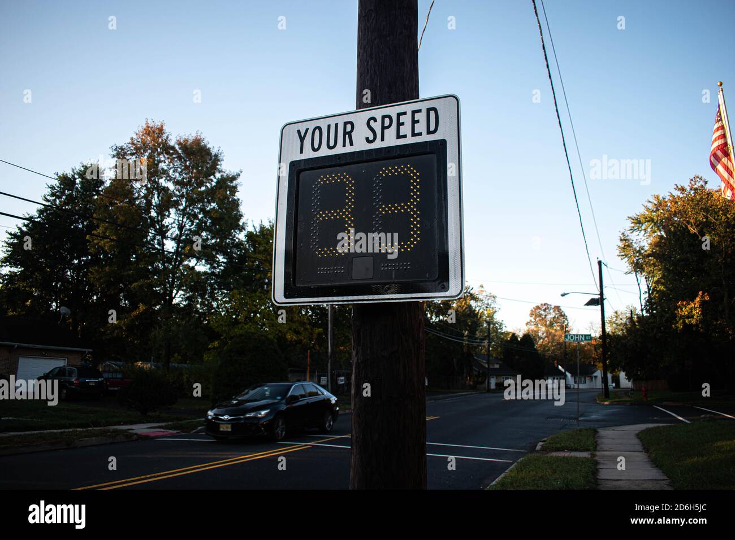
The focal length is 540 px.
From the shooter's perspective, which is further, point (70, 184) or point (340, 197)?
point (70, 184)

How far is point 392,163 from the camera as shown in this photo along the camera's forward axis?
2.31 meters

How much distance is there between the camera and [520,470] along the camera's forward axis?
9.07 meters

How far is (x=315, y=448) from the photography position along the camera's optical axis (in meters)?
12.7

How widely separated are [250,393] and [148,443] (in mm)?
3083

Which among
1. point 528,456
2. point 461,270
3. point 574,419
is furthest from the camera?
point 574,419

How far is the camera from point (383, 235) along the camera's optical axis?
7.24 ft

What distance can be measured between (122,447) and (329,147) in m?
12.4

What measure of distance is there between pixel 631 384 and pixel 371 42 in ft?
253

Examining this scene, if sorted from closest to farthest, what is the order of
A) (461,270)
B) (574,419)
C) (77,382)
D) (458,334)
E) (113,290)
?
(461,270)
(574,419)
(77,382)
(113,290)
(458,334)

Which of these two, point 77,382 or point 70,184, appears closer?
point 77,382

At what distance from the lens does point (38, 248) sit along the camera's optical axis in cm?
4181

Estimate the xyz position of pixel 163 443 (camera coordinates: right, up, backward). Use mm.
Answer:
(-5008, -4272, -13148)

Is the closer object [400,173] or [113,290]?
[400,173]

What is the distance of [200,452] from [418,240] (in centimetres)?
1087

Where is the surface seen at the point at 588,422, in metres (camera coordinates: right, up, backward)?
(8.73, -6.01, -21.11)

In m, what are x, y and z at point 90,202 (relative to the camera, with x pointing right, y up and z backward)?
(-20.58, 5.02, -39.78)

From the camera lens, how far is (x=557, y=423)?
800 inches

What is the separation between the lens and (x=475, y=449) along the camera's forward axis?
12.9m

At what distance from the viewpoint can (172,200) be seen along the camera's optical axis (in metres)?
33.8

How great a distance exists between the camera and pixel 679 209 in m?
35.6

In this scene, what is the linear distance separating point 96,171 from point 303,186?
39.0 meters

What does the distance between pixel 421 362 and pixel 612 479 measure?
24.4 feet
